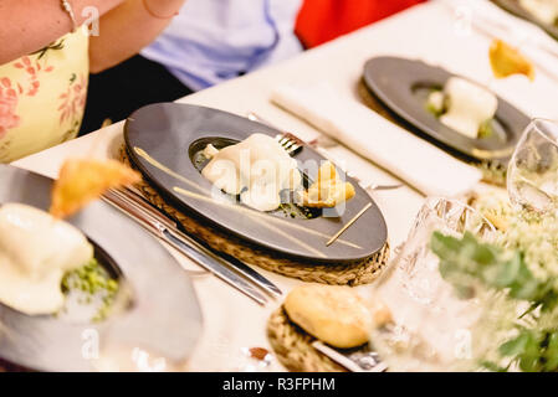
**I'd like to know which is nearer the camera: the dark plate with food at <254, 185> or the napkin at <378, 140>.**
The dark plate with food

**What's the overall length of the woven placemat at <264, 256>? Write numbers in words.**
Twenty-eight centimetres

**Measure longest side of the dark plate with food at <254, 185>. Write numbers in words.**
Thirty centimetres

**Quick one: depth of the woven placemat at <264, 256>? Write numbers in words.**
One hundred seven centimetres

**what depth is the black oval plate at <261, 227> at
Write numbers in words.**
One hundred seven centimetres

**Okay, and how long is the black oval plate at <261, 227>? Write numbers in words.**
Twenty-nine centimetres

